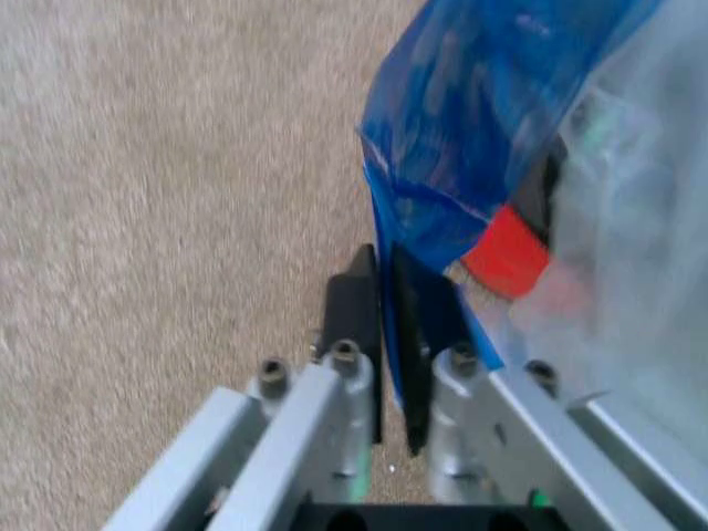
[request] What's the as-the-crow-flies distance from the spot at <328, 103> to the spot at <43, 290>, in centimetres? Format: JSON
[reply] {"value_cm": 29.1}
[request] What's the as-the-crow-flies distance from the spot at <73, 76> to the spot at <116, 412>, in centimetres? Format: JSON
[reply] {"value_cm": 24.7}
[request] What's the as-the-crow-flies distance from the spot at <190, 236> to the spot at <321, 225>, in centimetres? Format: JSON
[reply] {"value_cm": 12.1}
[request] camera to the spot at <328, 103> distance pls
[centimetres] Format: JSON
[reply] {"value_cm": 34.7}
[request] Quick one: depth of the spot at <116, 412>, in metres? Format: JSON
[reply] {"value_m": 0.311}
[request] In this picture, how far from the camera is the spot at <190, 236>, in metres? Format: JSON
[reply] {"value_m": 0.331}
